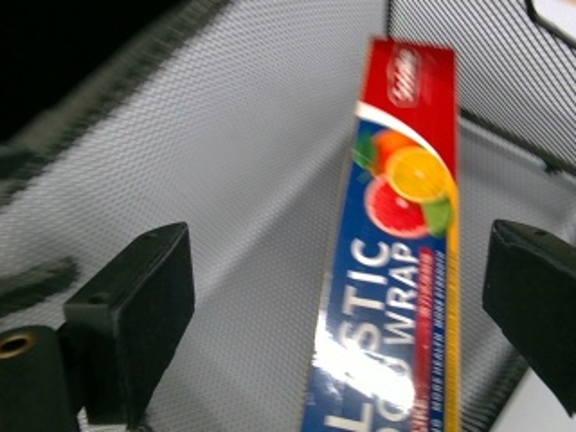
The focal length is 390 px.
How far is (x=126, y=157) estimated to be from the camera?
332 millimetres

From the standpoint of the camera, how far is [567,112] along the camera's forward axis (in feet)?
0.695

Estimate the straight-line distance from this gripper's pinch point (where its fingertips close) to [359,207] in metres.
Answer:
0.063

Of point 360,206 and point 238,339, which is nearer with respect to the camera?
point 360,206

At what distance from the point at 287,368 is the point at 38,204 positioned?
0.245 metres

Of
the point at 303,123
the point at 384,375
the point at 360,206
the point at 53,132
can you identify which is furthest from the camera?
the point at 53,132

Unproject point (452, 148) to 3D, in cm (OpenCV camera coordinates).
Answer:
(7.9, -3.2, 18.4)

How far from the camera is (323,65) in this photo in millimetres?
330

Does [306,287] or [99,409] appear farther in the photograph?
[306,287]

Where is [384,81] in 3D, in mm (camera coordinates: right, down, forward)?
(53, -73, 210)

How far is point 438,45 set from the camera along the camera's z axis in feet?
0.746

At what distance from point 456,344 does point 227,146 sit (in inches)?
9.10

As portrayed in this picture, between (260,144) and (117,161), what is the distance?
12.2 centimetres

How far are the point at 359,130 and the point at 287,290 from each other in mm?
120

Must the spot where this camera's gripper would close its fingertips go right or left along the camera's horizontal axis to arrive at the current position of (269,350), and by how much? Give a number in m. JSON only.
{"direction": "left", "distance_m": 0.026}

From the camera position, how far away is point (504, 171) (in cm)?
26.0

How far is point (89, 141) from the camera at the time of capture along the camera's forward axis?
345mm

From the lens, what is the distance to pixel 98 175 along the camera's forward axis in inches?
13.00

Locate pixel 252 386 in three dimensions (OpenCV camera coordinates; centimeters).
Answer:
(-2.1, 10.5, 24.3)

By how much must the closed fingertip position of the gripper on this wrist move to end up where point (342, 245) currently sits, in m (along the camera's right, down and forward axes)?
(0.009, 0.006, 0.052)

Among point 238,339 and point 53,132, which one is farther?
point 53,132

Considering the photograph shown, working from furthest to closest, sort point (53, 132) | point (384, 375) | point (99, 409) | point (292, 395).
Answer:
1. point (53, 132)
2. point (292, 395)
3. point (384, 375)
4. point (99, 409)

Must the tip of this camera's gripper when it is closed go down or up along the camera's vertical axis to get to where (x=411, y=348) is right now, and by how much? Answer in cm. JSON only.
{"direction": "down", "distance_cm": 4.2}

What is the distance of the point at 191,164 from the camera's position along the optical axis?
1.038 ft

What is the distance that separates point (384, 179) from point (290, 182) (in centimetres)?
12.3

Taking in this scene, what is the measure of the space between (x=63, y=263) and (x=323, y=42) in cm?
26.4

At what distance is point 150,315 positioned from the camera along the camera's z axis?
0.236ft
